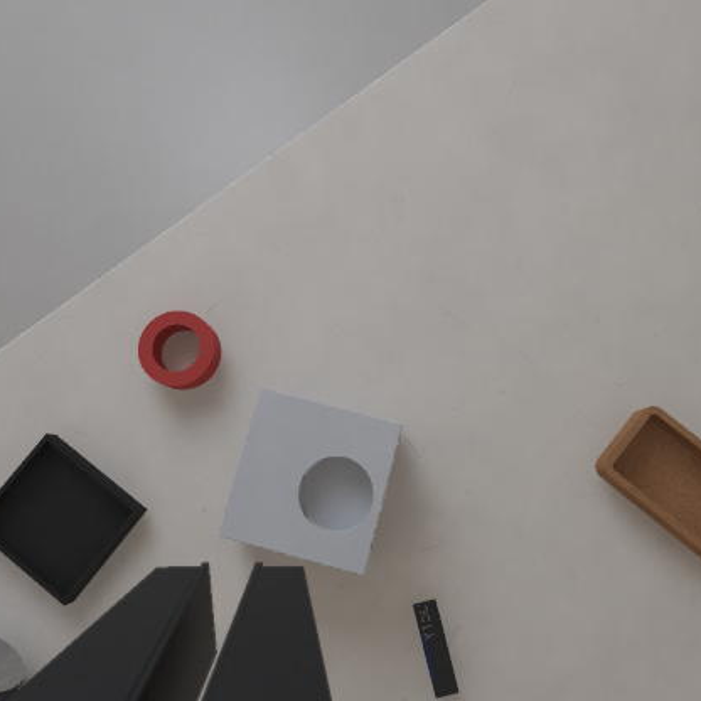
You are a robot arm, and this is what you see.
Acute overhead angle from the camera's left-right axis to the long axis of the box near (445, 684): 76°
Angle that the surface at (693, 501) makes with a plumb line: 90°
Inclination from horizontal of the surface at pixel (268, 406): 0°
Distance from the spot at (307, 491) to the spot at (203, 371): 4 inches
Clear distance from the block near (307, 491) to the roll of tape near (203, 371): 2 inches
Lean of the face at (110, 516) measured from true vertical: 90°
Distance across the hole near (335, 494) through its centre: 2 inches
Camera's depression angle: 79°
